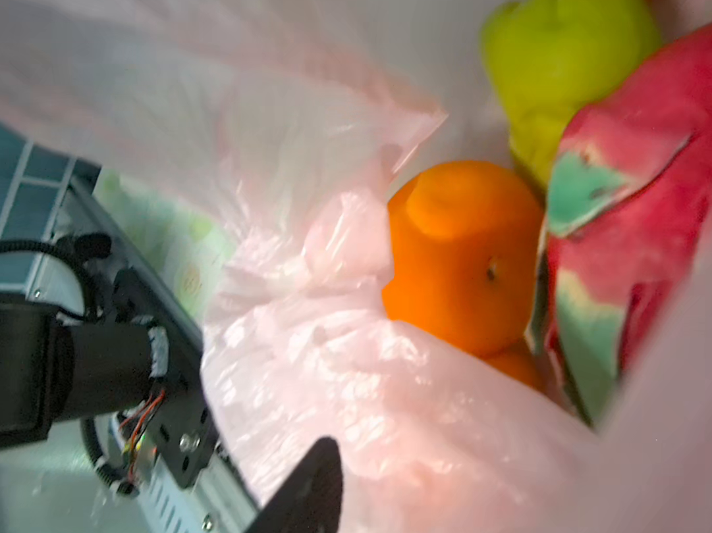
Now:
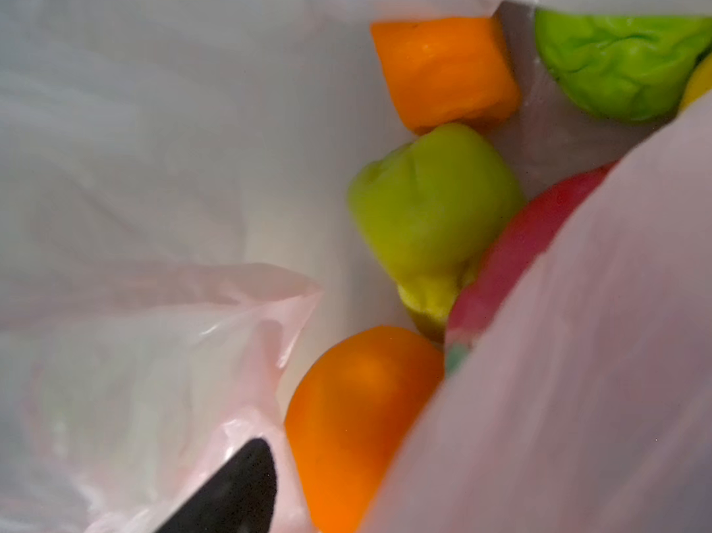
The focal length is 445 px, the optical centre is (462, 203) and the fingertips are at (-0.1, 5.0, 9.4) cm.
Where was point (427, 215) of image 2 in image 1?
[563, 42]
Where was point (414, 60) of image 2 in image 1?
out of view
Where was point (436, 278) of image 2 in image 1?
[553, 120]
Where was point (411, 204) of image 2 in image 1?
[550, 29]
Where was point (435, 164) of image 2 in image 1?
out of view
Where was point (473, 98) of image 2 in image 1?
out of view
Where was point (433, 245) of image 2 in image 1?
[563, 76]
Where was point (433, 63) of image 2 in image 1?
out of view
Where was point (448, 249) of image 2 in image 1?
[576, 83]
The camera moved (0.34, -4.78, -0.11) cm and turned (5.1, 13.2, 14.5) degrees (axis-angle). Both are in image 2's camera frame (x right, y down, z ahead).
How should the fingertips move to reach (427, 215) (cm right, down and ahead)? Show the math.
Match in image 1: (563, 42)
Lens distortion: small
Without the rotation = (563, 42) rotated by (-5.1, -13.2, -14.5) degrees = (422, 81)
Parallax in y = 81 - 215 = -134 px
Pixels from centre = 81 - 203 = -122 px
Depth = (focal length * move down - pixels from centre * move ahead) / parallax = (445 * (-4.78) - (-122) * (-0.11)) / (-134) = (-2127.1 - 13.42) / (-134) = -2140.52 / (-134) = 16.0 cm
Right of the camera = (x - centre x) * depth / focal length = (427 - 462) * 16.0 / 445 = -1.3 cm
Down from the camera = (y - centre y) * depth / focal length = (215 - 203) * 16.0 / 445 = 0.4 cm
Offset = (right, down, depth) - fingertips = (-1.3, 0.4, 16.0) - (-0.1, 5.0, 9.4) = (-1.2, -4.6, 6.6) cm
Between the fingers? no
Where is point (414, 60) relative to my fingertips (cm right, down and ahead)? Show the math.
Match in image 1: out of view, so can't triangulate
Depth ~ 15.4 cm
Right of the camera ~ -1.7 cm
Down from the camera ~ -4.6 cm
Offset = (right, down, depth) - fingertips = (-1.7, -4.6, 15.4) - (-0.1, 5.0, 9.4) = (-1.6, -9.6, 6.0) cm
Between the fingers? no
